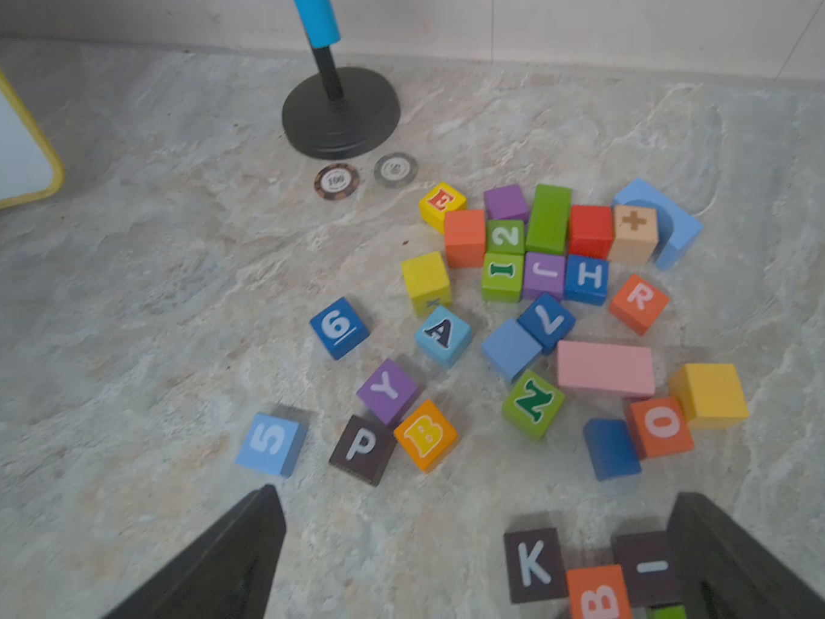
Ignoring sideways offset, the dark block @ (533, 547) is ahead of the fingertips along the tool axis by 2.9in.
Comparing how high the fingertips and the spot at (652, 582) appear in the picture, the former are higher.
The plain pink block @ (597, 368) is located 7.5in from the end effector's fingertips.
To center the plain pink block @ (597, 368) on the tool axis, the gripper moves 3.2in right and 3.2in down.
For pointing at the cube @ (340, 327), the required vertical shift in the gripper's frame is down.
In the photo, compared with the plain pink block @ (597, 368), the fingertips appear lower.
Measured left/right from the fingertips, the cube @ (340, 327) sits 3.8in left.
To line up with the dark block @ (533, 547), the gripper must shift right.
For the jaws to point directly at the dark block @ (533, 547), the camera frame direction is down.
